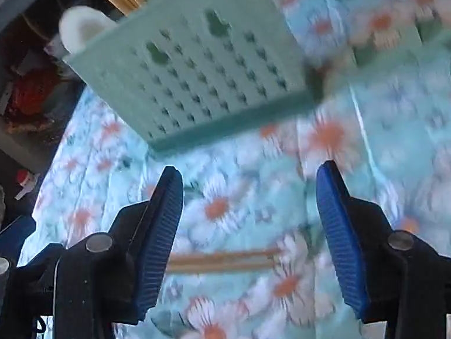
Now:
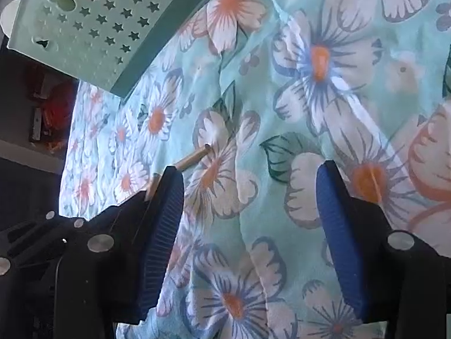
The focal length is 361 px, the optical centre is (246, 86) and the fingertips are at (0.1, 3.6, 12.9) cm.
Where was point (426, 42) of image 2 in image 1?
out of view
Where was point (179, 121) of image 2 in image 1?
[253, 225]
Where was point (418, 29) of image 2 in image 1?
out of view
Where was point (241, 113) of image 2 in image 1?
[323, 242]
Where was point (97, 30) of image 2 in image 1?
[174, 92]
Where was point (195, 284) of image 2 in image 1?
out of view
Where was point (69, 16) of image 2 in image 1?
[154, 68]
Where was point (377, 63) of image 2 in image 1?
[450, 247]
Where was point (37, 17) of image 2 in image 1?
[117, 52]
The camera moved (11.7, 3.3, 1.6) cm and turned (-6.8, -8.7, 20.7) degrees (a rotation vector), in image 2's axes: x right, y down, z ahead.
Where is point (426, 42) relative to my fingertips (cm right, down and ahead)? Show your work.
Same point in image 1: out of view, so can't triangulate
Depth ≈ 13.2 cm
Right of the camera ≈ 7.2 cm
Down from the camera ≈ -1.8 cm
From the fingertips = (right, down, depth) − fingertips = (7.2, -1.8, 13.2) − (0.1, 3.6, 12.9) = (7.1, -5.4, 0.3) cm
Is that point where the fingertips would close? no
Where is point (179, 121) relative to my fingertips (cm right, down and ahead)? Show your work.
Same point in image 1: (253, 225)
Lens distortion: small
Without the rotation = (253, 225) rotated by (6.8, 8.7, -20.7) degrees = (347, 160)
Parallax in x = 347 − 179 = 168 px
Pixels from centre = 347 − 246 = 101 px
Depth = (focal length × move right − pixels from centre × move ahead) ÷ parallax = (361 × 11.7 − 101 × 1.6) ÷ 168 = (4223.7 − 161.6) ÷ 168 = 4062.1 ÷ 168 = 24.2 cm
Right of the camera = (x − centre x) × depth ÷ focal length = (179 − 246) × 24.2 ÷ 361 = -4.5 cm
Down from the camera = (y − centre y) × depth ÷ focal length = (121 − 86) × 24.2 ÷ 361 = 2.3 cm
From the fingertips = (right, down, depth) − fingertips = (-4.5, 2.3, 24.2) − (0.1, 3.6, 12.9) = (-4.6, -1.3, 11.3) cm
Is that point where the fingertips would close? no
